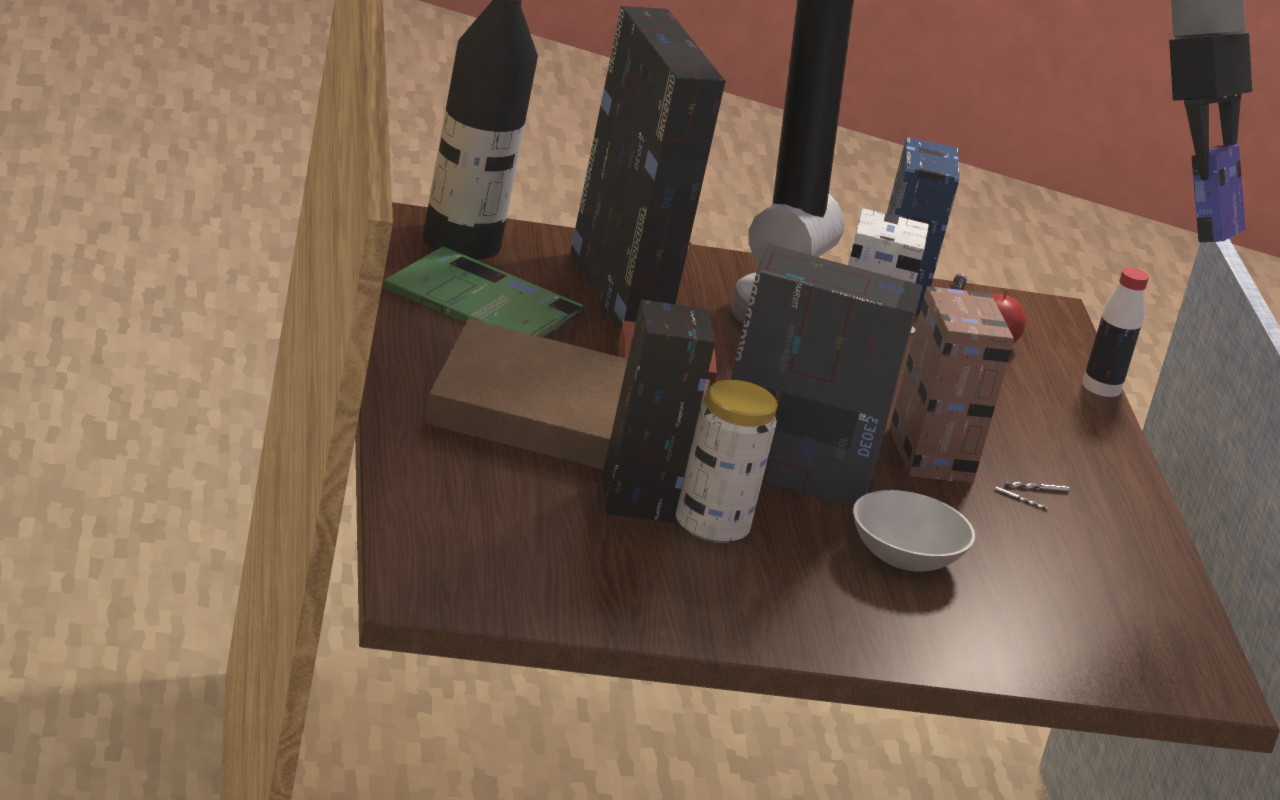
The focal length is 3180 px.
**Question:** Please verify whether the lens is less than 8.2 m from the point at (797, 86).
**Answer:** yes

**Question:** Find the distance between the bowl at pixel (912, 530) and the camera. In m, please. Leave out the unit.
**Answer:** 3.14

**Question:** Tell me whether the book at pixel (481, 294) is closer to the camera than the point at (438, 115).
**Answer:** yes

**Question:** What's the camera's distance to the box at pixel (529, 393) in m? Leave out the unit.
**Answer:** 3.18

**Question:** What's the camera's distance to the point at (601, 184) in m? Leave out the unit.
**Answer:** 3.48

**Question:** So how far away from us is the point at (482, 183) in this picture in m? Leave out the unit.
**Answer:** 3.46

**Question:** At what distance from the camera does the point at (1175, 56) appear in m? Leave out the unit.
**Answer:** 3.16

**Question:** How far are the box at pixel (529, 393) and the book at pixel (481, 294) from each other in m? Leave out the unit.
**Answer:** 0.26

